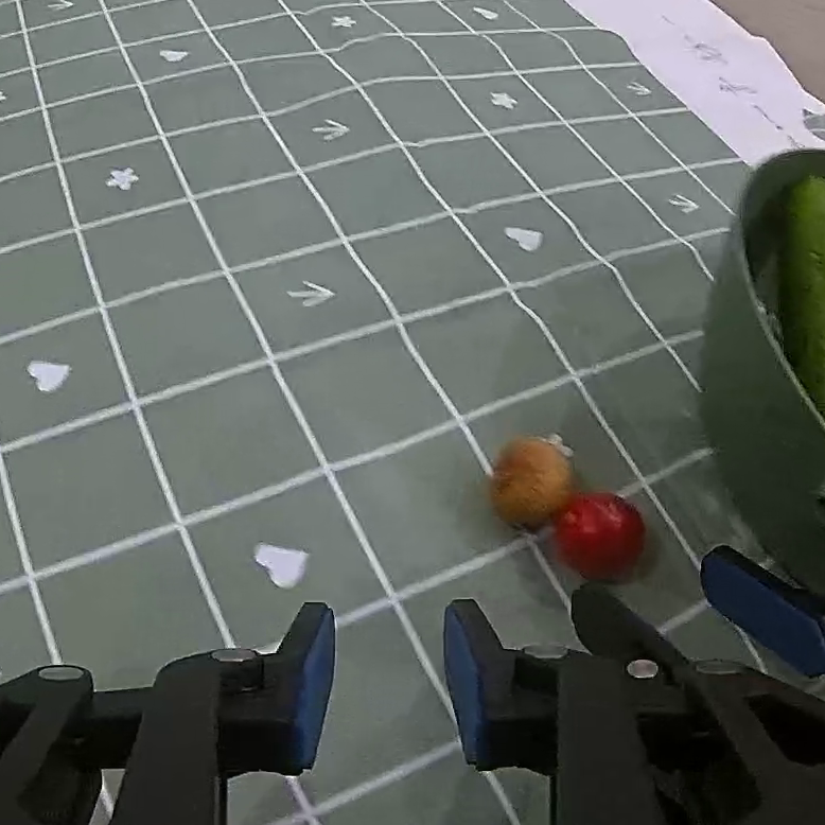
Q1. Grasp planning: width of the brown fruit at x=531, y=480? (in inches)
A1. 1.0 in

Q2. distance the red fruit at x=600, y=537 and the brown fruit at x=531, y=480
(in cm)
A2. 2.7 cm

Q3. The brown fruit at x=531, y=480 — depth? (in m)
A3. 0.234 m

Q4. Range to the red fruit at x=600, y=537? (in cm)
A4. 22.7 cm

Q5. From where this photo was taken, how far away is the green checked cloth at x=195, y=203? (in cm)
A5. 31.0 cm

